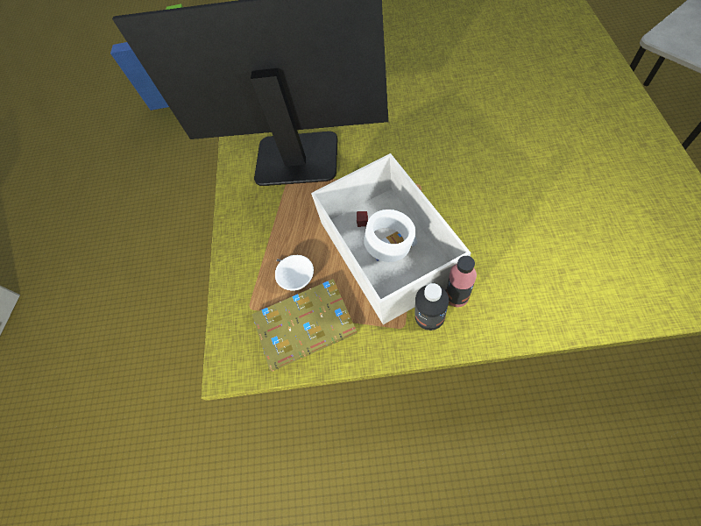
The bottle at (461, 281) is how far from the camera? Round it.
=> 75cm from the camera.
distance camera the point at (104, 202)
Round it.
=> Somewhere near 233cm.
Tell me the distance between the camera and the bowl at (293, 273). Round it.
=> About 93cm.
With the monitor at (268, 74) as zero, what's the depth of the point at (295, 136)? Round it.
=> 14cm, approximately.
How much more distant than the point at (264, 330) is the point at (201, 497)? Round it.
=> Just about 70cm.
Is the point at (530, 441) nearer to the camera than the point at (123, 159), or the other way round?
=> The point at (530, 441), it seems.
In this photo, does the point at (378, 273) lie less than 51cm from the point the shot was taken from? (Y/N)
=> N
